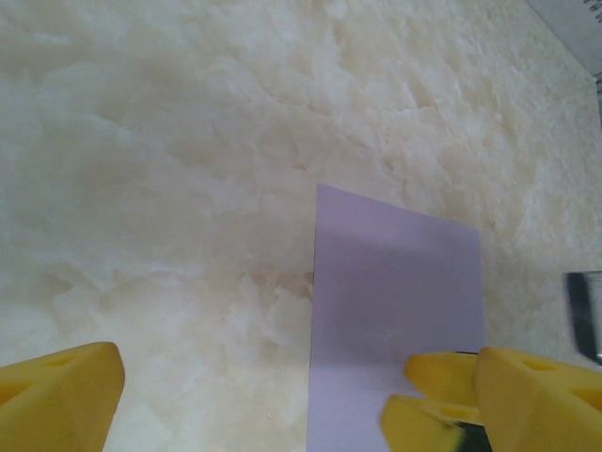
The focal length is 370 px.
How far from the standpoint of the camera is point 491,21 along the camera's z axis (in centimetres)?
43.2

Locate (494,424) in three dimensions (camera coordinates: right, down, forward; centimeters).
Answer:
(4.7, 4.6, 8.6)

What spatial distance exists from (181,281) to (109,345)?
0.091 m

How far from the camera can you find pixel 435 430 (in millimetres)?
134

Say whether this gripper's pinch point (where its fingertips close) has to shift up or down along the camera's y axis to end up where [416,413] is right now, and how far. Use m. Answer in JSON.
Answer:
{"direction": "down", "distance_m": 0.038}

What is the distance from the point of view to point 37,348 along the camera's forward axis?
0.144 m

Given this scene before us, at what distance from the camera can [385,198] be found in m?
0.276

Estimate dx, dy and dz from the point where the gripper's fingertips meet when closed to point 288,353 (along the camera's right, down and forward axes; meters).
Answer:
(-0.004, 0.036, 0.116)

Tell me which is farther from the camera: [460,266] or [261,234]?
[460,266]

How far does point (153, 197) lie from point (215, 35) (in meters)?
0.104

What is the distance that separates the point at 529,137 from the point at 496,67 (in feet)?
0.315

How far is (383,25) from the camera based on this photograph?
0.306 metres

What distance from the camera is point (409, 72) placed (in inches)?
12.54

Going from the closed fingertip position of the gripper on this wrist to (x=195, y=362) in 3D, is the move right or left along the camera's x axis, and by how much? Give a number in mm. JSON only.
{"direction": "left", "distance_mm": 49}

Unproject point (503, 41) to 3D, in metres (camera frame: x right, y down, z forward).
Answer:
(0.253, -0.227, 0.444)

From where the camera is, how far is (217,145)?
20.2 cm

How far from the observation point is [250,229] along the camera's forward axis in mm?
207

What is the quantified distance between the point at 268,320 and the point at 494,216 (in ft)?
0.912

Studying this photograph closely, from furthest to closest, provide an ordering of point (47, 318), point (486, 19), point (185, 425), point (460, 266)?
point (486, 19) > point (460, 266) > point (185, 425) > point (47, 318)

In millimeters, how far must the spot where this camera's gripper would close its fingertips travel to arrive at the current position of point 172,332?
101

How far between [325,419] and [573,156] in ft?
1.781

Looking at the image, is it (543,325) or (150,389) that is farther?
(543,325)

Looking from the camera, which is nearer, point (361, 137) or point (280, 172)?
point (280, 172)

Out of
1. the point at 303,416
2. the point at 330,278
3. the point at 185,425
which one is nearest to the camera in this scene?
the point at 185,425

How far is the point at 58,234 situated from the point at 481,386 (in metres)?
0.162

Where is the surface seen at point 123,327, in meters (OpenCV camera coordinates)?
(-0.076, 0.043, 0.163)

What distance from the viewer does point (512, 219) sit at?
39.0cm
